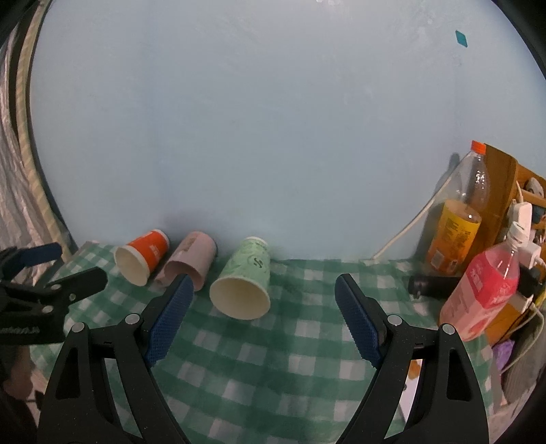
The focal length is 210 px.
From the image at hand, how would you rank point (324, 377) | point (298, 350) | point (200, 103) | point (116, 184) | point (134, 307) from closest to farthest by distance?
point (324, 377)
point (298, 350)
point (200, 103)
point (134, 307)
point (116, 184)

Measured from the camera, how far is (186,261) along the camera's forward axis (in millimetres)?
319

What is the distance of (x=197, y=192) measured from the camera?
371 mm

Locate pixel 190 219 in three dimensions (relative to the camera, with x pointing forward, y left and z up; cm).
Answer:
(40.4, 14.9, 0.6)

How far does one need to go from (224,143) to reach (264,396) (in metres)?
0.368

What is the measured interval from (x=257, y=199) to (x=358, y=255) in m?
0.231

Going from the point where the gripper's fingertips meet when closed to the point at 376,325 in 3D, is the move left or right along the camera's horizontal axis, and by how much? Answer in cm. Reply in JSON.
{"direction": "right", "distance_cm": 4.4}

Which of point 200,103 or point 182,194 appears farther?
point 182,194

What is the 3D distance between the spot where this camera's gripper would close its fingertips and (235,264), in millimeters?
178

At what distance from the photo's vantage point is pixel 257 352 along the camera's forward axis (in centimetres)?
25.2

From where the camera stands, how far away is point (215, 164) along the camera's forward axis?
33.9 centimetres

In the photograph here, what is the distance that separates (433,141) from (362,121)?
5.57 inches

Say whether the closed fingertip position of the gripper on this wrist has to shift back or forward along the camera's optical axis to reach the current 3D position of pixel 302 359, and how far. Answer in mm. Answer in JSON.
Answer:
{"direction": "forward", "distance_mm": 108}

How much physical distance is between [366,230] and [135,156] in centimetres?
46.9

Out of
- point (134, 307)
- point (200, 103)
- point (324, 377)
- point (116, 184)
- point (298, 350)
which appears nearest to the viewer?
point (324, 377)

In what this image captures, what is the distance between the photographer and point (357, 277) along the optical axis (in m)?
0.358

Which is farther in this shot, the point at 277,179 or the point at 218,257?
the point at 218,257

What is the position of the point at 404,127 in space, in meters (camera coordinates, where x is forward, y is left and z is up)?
(0.257, -0.222, 0.151)

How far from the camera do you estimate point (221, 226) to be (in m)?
0.402

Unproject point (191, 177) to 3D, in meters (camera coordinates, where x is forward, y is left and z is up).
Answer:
(0.357, 0.133, 0.080)

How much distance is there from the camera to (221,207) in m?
0.381

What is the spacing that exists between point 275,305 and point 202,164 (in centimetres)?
26.6

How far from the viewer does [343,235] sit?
1.232ft

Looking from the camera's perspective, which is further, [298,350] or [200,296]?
[200,296]

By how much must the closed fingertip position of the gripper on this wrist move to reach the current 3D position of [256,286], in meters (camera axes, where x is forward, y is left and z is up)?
(0.147, 0.013, -0.050)

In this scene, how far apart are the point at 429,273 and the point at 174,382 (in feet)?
1.568

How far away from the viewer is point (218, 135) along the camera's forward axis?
0.311 m
